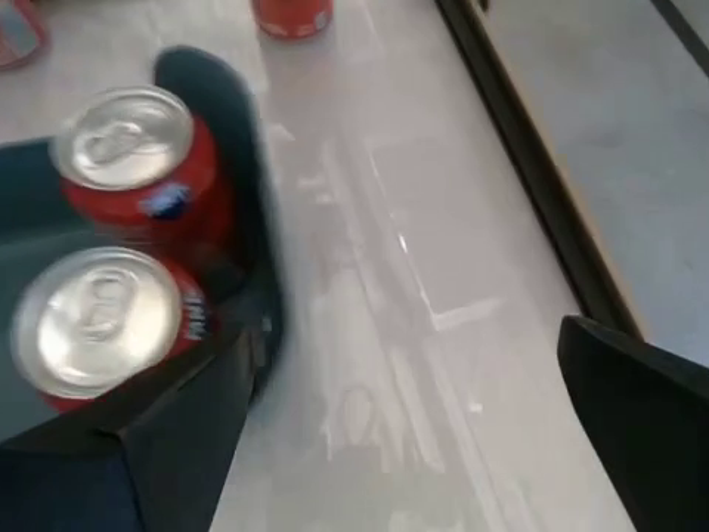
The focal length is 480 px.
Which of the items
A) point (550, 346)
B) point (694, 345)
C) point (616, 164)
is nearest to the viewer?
point (550, 346)

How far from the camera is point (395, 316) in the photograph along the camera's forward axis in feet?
1.00

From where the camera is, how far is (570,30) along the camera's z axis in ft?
5.41

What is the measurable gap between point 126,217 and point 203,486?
147 mm

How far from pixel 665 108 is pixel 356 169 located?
5.269ft

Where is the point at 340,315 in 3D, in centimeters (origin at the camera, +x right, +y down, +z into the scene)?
(-0.9, 3.1, 30.5)

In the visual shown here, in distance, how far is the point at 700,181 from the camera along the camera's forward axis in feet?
4.64

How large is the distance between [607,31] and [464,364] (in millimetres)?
1815

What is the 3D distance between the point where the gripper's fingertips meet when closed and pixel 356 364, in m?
0.19

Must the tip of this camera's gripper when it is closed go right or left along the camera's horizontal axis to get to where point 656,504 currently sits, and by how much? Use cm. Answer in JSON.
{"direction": "right", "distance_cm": 3.6}

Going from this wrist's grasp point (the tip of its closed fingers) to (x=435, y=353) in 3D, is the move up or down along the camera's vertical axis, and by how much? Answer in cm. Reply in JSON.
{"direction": "down", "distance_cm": 3.5}

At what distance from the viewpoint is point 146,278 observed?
6.96 inches

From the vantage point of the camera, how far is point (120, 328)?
16.9cm

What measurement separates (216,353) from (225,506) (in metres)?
0.21

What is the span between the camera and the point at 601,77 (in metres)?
1.56

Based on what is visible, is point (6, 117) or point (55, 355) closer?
point (55, 355)

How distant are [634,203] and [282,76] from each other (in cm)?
132.3

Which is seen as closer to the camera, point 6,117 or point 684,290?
point 6,117

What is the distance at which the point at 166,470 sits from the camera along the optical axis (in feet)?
0.23

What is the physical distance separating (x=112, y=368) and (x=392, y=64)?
0.32 meters

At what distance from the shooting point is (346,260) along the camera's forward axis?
32.0cm

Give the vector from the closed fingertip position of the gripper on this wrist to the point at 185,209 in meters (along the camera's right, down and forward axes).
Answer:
(-0.086, -0.043, 0.100)

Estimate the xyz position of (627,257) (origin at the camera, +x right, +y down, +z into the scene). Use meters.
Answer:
(0.753, -0.022, 1.302)

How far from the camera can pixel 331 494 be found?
26.5 cm

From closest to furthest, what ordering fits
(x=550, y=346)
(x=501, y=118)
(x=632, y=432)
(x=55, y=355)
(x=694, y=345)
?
(x=632, y=432), (x=55, y=355), (x=550, y=346), (x=501, y=118), (x=694, y=345)

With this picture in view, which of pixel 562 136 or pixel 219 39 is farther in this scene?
pixel 562 136

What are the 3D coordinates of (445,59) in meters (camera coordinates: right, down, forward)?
(0.074, -0.168, 0.390)
